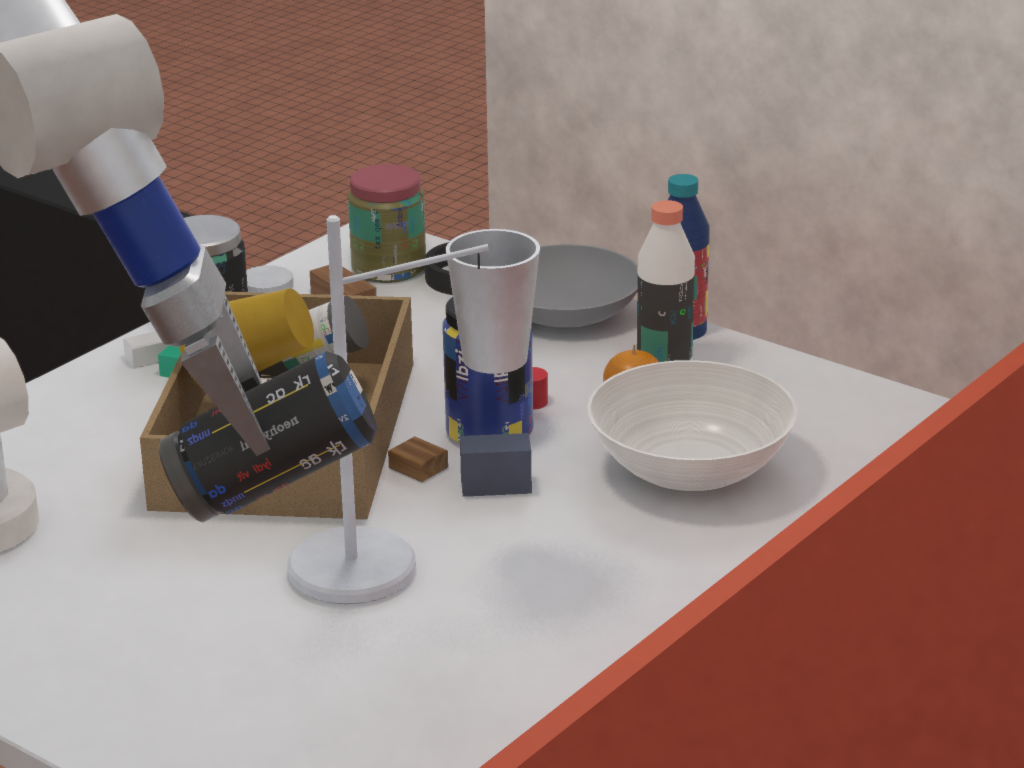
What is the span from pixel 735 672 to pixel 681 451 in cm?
42.7

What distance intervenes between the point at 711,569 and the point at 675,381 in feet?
0.868

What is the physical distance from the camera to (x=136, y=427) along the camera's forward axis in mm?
2256

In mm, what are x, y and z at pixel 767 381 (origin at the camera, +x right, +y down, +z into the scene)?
(237, -2, 2193)

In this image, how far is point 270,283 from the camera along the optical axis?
98.69 inches

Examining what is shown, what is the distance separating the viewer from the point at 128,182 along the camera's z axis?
4.932 feet

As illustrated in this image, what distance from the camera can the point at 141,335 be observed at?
2.377 meters

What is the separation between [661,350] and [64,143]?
0.944 metres

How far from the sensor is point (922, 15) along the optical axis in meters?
2.416

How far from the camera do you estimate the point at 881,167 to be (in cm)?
251.9

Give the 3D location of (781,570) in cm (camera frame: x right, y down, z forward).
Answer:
(20.6, 14.3, 180.9)

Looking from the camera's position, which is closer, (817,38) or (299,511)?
(299,511)

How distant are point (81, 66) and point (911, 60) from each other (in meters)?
1.193

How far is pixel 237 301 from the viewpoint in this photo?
2188 mm

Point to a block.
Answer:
(496, 464)

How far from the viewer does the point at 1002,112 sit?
2401 millimetres

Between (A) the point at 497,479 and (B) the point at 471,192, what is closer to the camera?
(A) the point at 497,479
